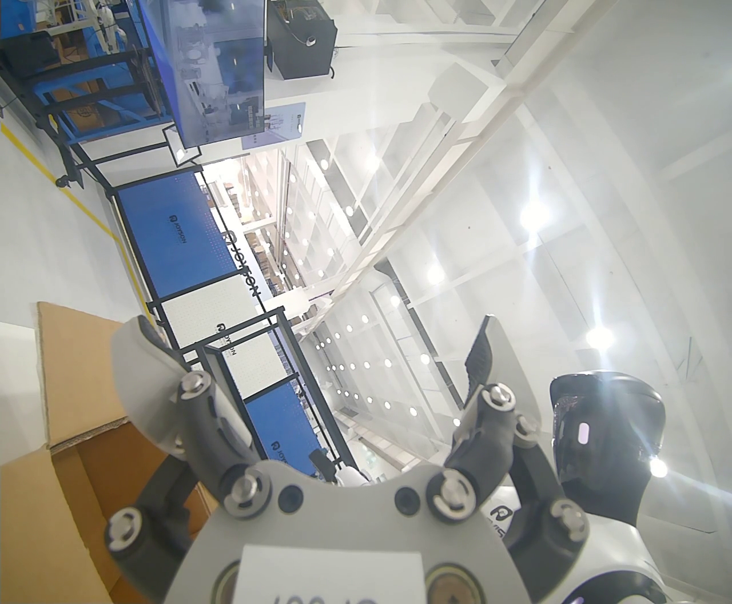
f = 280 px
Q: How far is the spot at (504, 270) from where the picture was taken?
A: approx. 15.8 feet
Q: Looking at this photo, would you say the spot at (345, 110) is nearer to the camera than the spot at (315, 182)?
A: yes
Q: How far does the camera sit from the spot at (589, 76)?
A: approx. 10.9 feet
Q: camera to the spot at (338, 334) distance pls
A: approx. 24.0 feet
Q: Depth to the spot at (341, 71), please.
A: approx. 10.6 feet
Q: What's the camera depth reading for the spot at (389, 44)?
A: approx. 10.5 feet
